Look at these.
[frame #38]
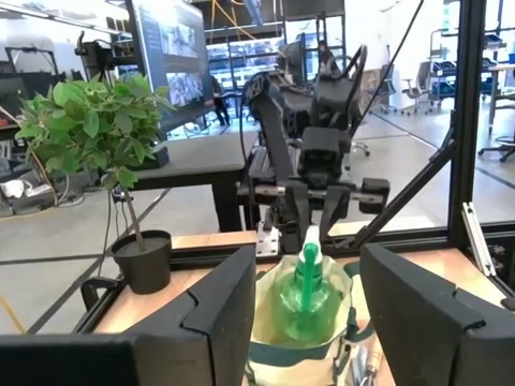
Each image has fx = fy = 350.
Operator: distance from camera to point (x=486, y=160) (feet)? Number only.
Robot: 12.8
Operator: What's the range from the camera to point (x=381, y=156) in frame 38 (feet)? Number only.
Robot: 13.7
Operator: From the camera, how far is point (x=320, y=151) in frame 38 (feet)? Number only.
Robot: 1.4
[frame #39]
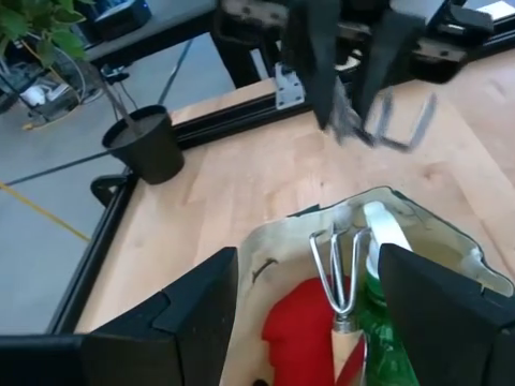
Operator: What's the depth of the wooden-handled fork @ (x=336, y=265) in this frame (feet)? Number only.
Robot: 0.8
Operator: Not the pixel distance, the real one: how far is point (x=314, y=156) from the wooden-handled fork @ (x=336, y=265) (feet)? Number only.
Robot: 1.0
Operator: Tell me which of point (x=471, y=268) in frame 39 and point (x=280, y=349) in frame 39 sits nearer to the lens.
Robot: point (x=471, y=268) in frame 39
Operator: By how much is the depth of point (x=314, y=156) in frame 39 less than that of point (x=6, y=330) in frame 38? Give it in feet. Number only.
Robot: 5.0
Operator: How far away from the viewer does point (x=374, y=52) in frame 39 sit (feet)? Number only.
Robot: 0.7
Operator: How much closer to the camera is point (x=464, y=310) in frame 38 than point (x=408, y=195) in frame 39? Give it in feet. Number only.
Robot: 1.1
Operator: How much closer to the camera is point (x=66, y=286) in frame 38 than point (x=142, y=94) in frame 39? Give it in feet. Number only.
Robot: 3.2
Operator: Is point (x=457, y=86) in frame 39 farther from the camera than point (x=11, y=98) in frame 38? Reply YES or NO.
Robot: NO.
